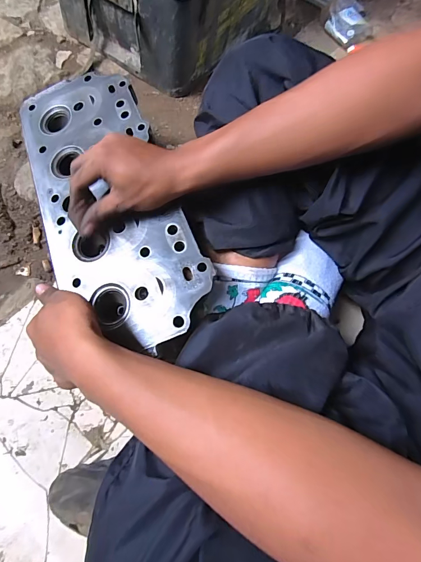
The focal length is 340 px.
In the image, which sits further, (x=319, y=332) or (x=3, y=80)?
(x=3, y=80)

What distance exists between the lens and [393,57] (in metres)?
0.286

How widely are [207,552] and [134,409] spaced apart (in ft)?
0.295

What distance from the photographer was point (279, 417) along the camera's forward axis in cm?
23.9

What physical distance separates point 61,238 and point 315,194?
308mm

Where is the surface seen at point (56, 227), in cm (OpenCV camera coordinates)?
(-19.7, -7.0, 40.0)

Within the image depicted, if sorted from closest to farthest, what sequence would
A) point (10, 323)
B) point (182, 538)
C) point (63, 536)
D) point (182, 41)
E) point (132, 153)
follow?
point (182, 538) → point (132, 153) → point (63, 536) → point (10, 323) → point (182, 41)

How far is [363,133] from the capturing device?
317mm

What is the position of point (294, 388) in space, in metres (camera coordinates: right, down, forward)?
(0.067, 0.087, 0.316)

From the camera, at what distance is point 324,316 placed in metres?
0.417

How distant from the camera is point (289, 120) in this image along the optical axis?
0.316 m

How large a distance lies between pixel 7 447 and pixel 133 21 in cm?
74.2

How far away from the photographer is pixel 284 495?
20.9 cm

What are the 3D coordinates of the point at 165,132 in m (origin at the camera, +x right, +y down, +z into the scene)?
(-0.092, -0.294, 0.629)

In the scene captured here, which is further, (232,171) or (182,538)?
(232,171)

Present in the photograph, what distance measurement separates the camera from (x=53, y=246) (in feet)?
1.308

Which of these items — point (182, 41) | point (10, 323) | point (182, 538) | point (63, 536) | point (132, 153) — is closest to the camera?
point (182, 538)

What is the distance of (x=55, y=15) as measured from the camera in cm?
72.8

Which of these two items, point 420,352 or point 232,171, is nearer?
point 232,171

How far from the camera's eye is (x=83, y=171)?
335 millimetres

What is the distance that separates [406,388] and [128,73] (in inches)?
29.34

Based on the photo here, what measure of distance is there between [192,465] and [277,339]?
15.9cm

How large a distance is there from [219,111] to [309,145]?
0.124 m
